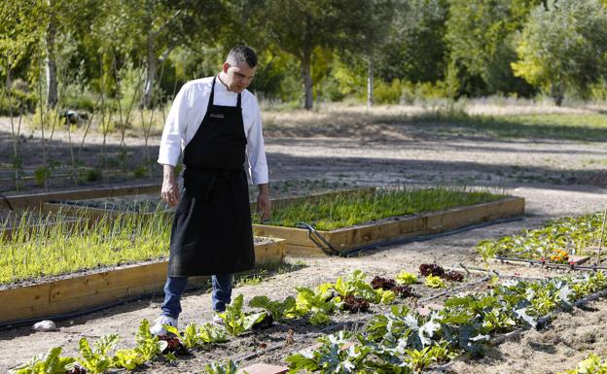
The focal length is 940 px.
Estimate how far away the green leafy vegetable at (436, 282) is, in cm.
730.1
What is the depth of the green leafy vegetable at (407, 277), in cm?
731.2
